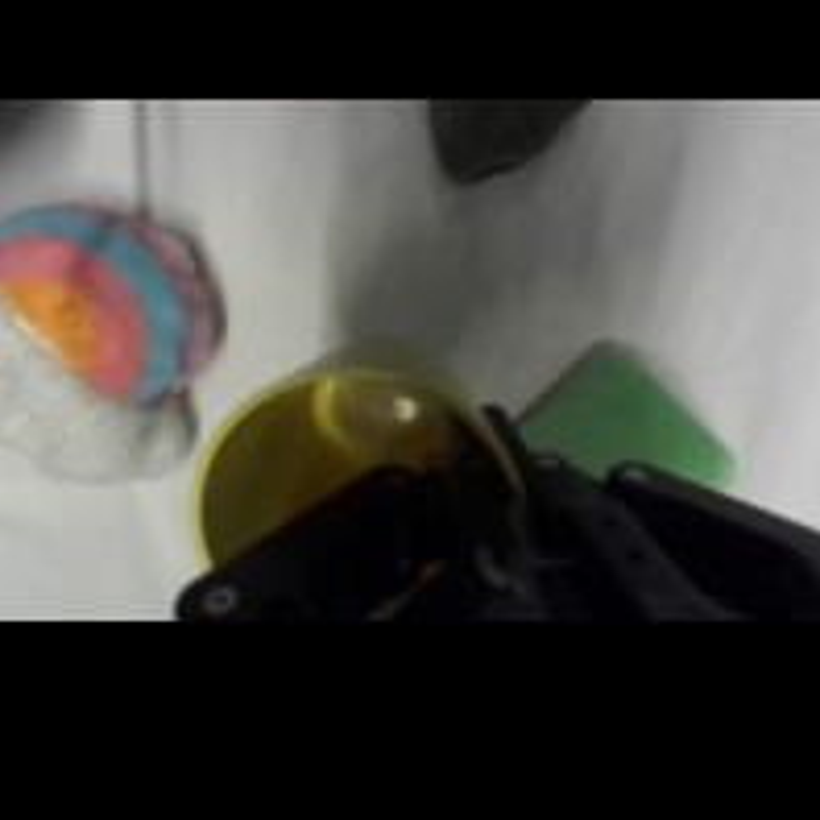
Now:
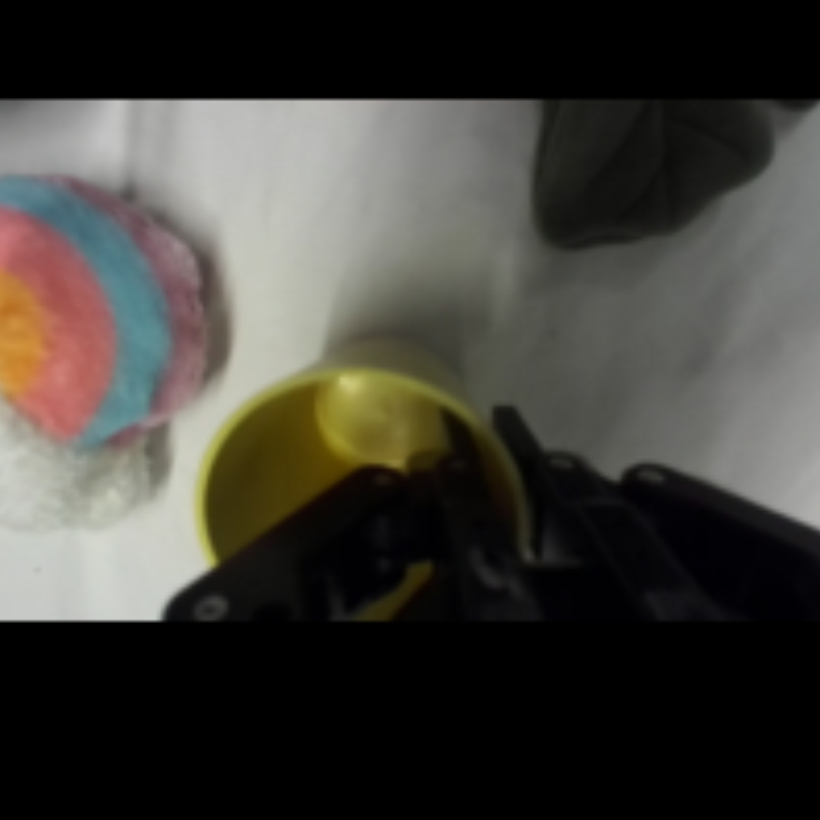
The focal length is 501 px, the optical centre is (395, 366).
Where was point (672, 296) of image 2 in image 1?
[556, 203]
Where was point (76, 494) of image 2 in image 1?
[138, 446]
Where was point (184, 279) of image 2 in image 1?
[181, 265]
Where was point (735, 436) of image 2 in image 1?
[624, 301]
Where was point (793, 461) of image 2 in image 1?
[670, 311]
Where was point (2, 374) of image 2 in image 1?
[68, 357]
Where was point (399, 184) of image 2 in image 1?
[332, 157]
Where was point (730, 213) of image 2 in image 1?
[584, 131]
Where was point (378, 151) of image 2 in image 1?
[310, 134]
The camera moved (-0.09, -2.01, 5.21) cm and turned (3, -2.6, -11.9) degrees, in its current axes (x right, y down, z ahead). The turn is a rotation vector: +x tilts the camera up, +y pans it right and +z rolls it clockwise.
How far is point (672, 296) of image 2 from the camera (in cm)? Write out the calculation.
Same point in image 1: (556, 203)
Lens distortion: small
Corrected for the turn = (556, 203) rotated by (-3, 2.6, 11.9) degrees = (607, 268)
Shift in x = 607 − 672 = -65 px
Pixels from centre = 607 − 395 = 212 px
Depth = (focal length × move right − pixels from centre × move ahead) / shift = (501 × (-0.09) − 212 × 5.21) / (-65) = (-45.09 − 1104.52) / (-65) = -1149.61 / (-65) = 17.7 cm
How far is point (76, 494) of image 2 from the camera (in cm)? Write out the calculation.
Same point in image 1: (138, 446)
Lens distortion: small
Corrected for the turn = (138, 446) rotated by (-3, 2.6, 11.9) degrees = (151, 419)
Shift in x = 151 − 76 = 75 px
Pixels from centre = 151 − 395 = -244 px
Depth = (focal length × move right − pixels from centre × move ahead) / shift = (501 × (-0.09) − (-244) × 5.21) / 75 = (-45.09 − (-1271.24)) / 75 = 1226.15 / 75 = 16.3 cm
